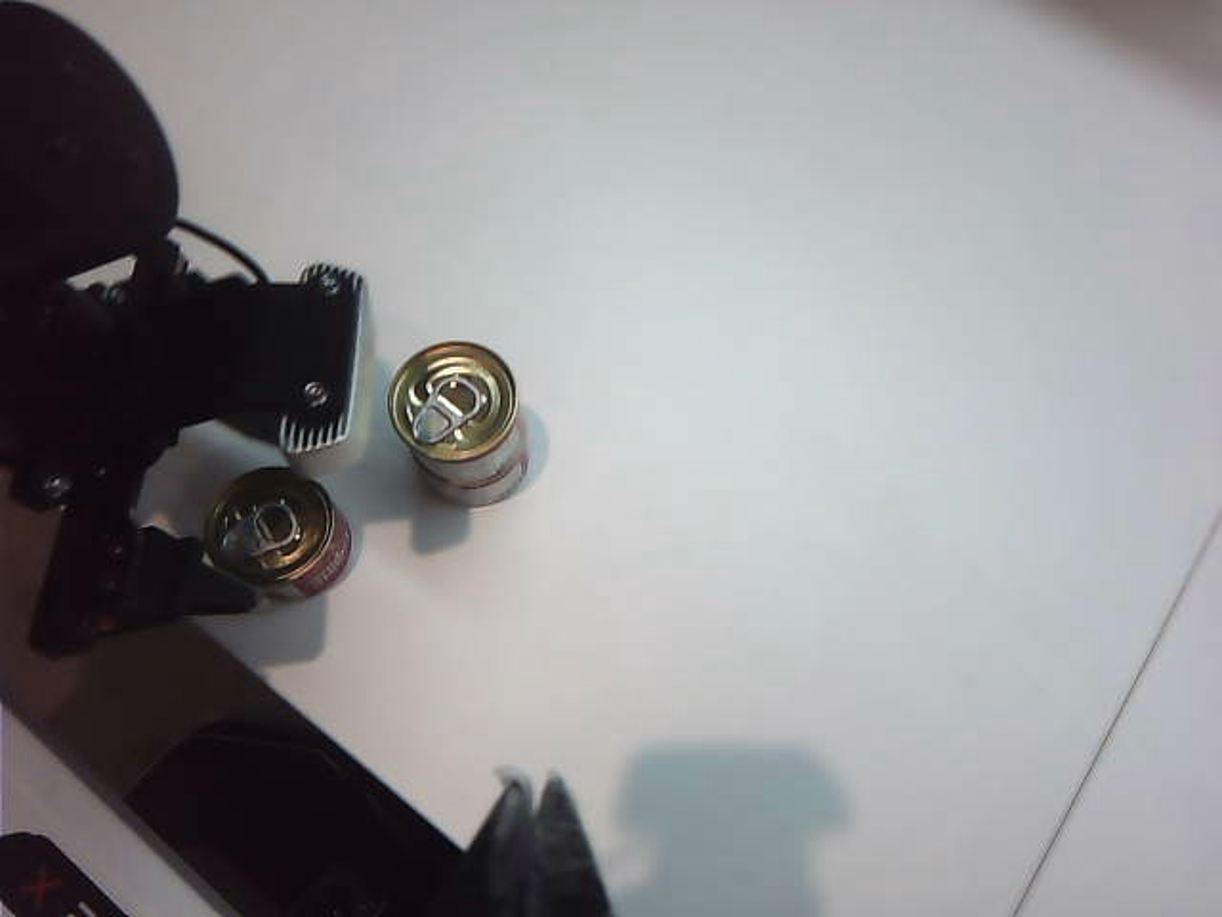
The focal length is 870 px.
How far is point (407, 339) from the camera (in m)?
0.454
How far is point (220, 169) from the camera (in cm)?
48.5
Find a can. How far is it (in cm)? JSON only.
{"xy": [277, 533], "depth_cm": 37.7}
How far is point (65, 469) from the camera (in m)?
0.277
